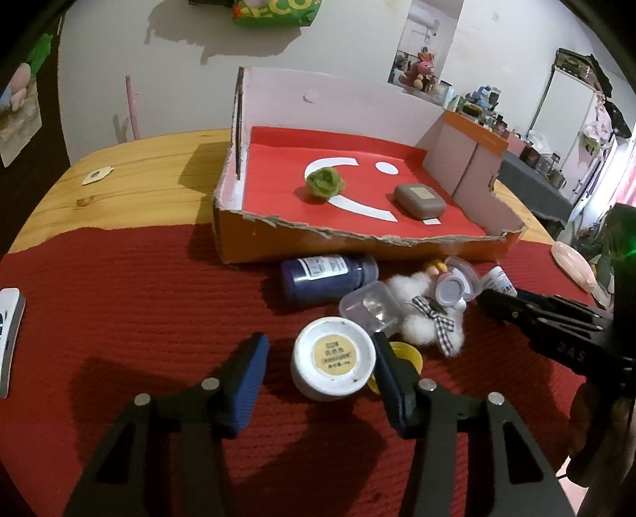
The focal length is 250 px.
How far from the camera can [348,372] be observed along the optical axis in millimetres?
94

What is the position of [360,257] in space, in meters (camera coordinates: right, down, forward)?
(0.025, -0.011, 0.145)

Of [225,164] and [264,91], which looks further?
[264,91]

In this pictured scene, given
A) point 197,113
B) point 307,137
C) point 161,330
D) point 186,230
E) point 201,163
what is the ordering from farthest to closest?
1. point 197,113
2. point 307,137
3. point 201,163
4. point 186,230
5. point 161,330

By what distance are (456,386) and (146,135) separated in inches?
54.54

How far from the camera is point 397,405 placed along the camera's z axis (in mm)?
69

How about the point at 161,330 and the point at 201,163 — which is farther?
the point at 201,163

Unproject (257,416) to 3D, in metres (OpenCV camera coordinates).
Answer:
(-0.029, 0.067, 0.100)

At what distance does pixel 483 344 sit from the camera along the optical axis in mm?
146

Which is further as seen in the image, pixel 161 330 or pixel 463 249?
pixel 463 249

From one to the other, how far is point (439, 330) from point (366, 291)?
0.050 meters

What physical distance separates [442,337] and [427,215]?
0.140 metres

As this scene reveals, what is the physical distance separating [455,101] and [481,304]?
111.2cm

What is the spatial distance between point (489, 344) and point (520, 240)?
0.246m

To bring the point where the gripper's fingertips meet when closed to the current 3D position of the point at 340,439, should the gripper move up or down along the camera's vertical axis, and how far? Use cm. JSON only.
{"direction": "down", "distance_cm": 4.4}

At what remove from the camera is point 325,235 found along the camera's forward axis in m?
0.125

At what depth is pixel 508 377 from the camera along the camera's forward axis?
0.131 metres

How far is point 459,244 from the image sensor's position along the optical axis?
14.6cm

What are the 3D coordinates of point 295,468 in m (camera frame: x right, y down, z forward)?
(-0.011, 0.089, 0.086)

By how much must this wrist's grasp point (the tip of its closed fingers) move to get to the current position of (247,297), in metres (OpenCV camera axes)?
(-0.043, -0.022, 0.010)

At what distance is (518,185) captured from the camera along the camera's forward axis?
68.5 cm

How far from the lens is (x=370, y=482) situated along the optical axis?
0.085m

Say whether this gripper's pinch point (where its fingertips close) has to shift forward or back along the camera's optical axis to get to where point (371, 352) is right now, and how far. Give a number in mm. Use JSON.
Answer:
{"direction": "back", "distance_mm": 32}

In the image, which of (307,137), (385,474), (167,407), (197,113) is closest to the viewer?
(167,407)

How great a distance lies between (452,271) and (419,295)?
1.86 inches

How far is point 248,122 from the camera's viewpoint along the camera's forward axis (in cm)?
24.4

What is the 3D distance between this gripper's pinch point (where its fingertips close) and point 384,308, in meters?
0.041
